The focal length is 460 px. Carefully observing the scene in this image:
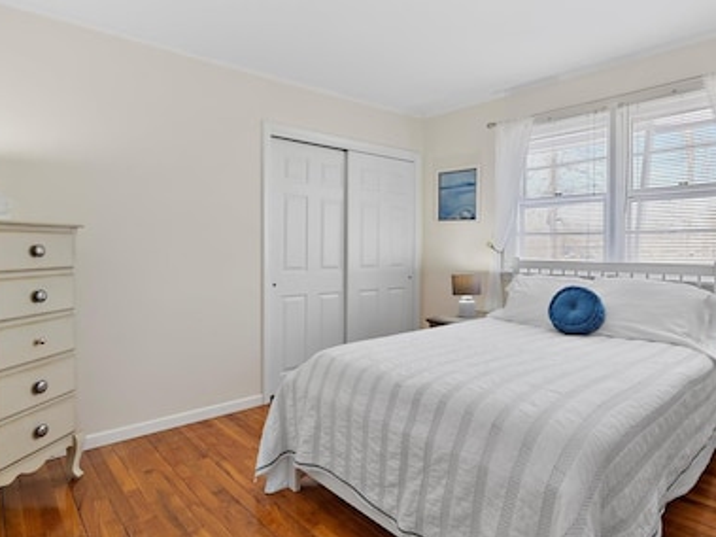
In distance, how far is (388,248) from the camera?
4321 millimetres

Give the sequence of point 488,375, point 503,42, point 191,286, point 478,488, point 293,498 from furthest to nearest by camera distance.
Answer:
point 191,286
point 503,42
point 293,498
point 488,375
point 478,488

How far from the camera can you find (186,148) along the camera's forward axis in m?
3.22

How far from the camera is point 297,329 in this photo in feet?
12.7

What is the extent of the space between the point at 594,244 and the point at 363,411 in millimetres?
2236

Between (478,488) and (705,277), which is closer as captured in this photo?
(478,488)

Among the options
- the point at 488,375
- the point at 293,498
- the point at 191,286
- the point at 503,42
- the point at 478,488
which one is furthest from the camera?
the point at 191,286

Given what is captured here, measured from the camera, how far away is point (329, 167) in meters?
3.94

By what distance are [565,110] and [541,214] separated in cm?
82

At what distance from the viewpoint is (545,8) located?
7.62ft

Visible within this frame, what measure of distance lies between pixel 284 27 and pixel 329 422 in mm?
2238

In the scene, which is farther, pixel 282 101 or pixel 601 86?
pixel 282 101

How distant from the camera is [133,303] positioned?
10.1 feet

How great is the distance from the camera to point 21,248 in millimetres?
2251

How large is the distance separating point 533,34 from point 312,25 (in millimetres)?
1345

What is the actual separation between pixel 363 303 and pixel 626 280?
227 centimetres

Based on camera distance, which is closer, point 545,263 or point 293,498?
point 293,498

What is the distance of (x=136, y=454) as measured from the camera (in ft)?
9.41

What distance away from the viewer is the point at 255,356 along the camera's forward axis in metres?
3.61

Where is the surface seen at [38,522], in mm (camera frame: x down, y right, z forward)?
(1061, -1305, 2224)

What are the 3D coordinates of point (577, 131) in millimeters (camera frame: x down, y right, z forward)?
(-1043, 1678, 3217)

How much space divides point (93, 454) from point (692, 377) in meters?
3.14

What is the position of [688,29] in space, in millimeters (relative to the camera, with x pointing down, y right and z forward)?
(-1440, 1992, 2414)
